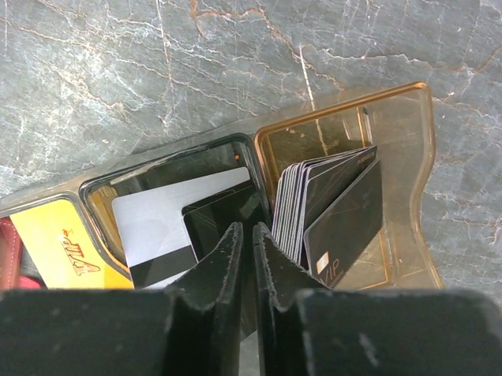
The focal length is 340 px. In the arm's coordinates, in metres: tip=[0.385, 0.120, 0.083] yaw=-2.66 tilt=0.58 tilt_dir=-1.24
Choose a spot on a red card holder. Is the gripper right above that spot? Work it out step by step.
Red card holder: at (8, 259)
Going straight down, the gripper lands at: (240, 188)
Gap right in the picture ≈ -0.152 m
Gap up in the picture ≈ -0.049 m
Picture right, in the arm's axes = (cos(yaw), sin(yaw)) = (cos(-2.66), sin(-2.66)) = (-0.886, -0.463)
Picture up, in the arm's axes = (-sin(yaw), cos(yaw)) = (0.463, -0.886)
Move = gap right · picture right + gap up · picture up = -0.152 · (-0.886, -0.463) + (-0.049) · (0.463, -0.886) = (0.112, 0.114) m
Target = tip + move = (0.385, 0.120) + (0.112, 0.114) = (0.497, 0.234) m
Length of the move = √(0.112² + 0.114²) = 0.160 m
Lined up (within 0.02 m)? 0.160 ≥ 0.02, so no
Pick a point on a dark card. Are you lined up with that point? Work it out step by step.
Dark card: at (345, 228)
Going straight down, the gripper lands at: (240, 188)
Gap right in the picture ≈ 0.056 m
Gap up in the picture ≈ -0.016 m
Picture right, in the arm's axes = (cos(yaw), sin(yaw)) = (cos(-2.66), sin(-2.66)) = (-0.886, -0.463)
Picture up, in the arm's axes = (-sin(yaw), cos(yaw)) = (0.463, -0.886)
Move = gap right · picture right + gap up · picture up = 0.056 · (-0.886, -0.463) + (-0.016) · (0.463, -0.886) = (-0.057, -0.012) m
Target = tip + move = (0.385, 0.120) + (-0.057, -0.012) = (0.328, 0.108) m
Length of the move = √((-0.057)² + (-0.012)²) = 0.058 m
Lined up (within 0.02 m)? 0.058 ≥ 0.02, so no
